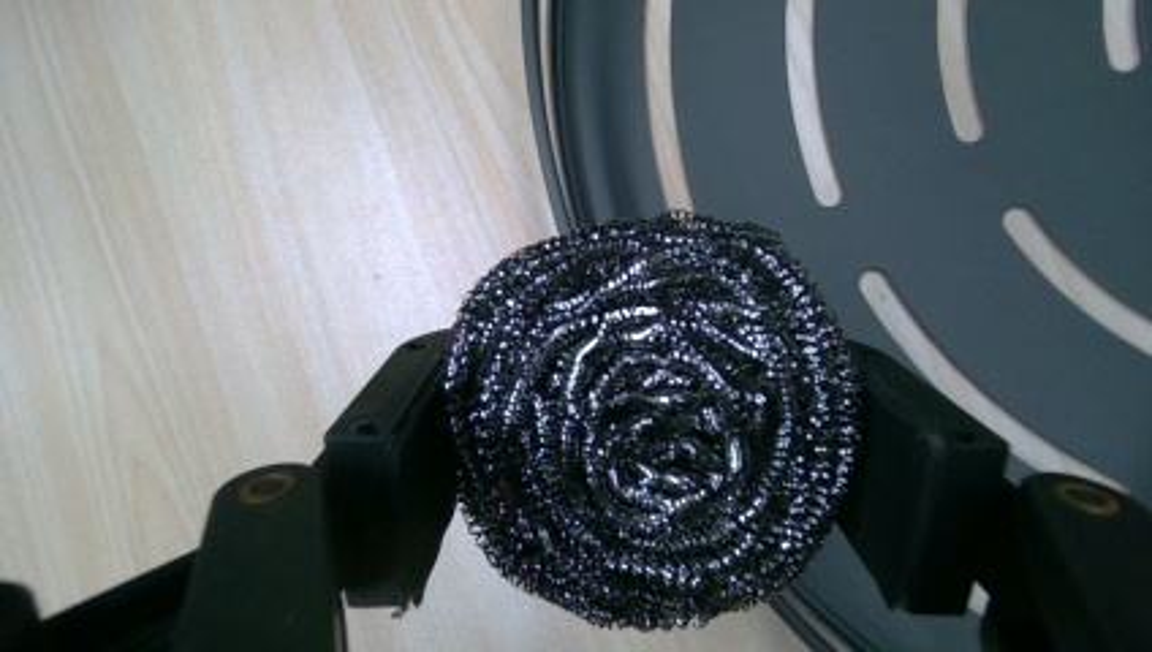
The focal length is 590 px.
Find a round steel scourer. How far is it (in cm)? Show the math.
Pixel: (653, 392)
Opposite edges: (459, 448), (858, 395)
Size in the image = sqrt((858 - 459)**2 + (448 - 395)**2) = 403 px
True size ~ 4.6 cm
Distance from the camera = focal length * true size / size in the image = 590 * 4.6 / 403 = 6.7 cm
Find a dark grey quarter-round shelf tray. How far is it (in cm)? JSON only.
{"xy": [1058, 161], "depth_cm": 15.6}
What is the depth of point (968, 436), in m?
0.064
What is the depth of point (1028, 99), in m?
0.158
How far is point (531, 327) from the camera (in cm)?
6.6
